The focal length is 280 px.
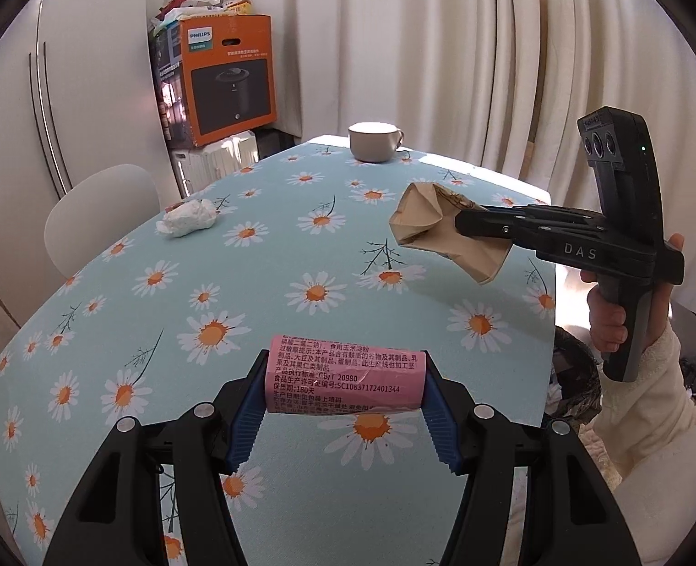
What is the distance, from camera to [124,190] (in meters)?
0.590

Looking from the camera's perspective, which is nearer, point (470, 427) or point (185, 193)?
point (470, 427)

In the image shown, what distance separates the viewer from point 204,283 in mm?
277

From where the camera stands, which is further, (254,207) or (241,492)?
(254,207)

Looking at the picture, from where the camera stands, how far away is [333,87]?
0.920m

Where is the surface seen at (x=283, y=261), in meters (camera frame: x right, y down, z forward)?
(-0.070, -0.023, 0.301)

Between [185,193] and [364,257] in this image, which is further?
[185,193]

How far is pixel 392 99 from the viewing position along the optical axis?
0.839 metres

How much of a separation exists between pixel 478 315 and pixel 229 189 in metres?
0.444

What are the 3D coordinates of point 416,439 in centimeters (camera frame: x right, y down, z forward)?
(4.6, 10.4, 16.4)

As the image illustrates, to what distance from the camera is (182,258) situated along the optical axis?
0.311 metres

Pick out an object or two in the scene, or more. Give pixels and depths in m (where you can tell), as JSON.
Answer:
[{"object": "white chair", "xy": [100, 211]}, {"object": "pink snack wrapper", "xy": [343, 376], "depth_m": 0.102}, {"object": "daisy tablecloth", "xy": [252, 280], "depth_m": 0.280}, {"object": "beige cup", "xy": [373, 142], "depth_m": 0.490}, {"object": "crumpled white tissue", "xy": [187, 218], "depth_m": 0.331}, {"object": "brown bag", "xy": [434, 233], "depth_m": 0.194}]

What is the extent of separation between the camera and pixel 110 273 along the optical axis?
11.60 inches

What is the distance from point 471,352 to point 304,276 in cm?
17.4

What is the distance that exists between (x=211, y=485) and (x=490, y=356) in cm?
22.2

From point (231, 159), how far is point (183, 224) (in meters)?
0.795

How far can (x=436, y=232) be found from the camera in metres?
0.194

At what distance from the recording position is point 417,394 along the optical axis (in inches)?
3.92
